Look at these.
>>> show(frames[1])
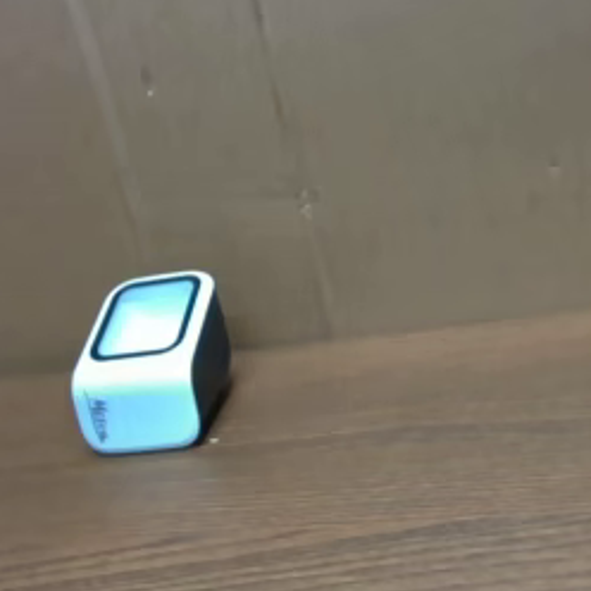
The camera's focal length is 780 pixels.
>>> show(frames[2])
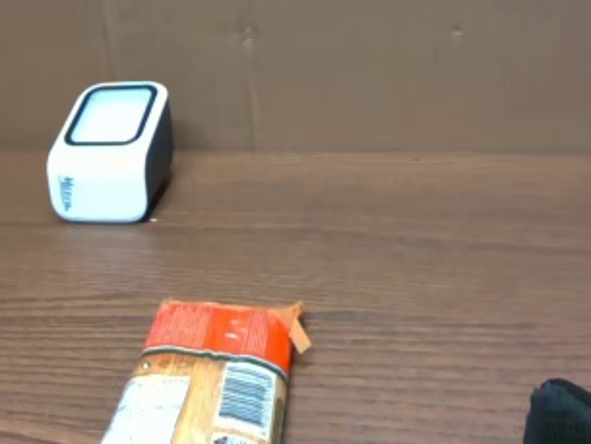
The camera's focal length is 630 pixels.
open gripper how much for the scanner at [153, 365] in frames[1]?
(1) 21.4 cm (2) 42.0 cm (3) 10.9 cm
3
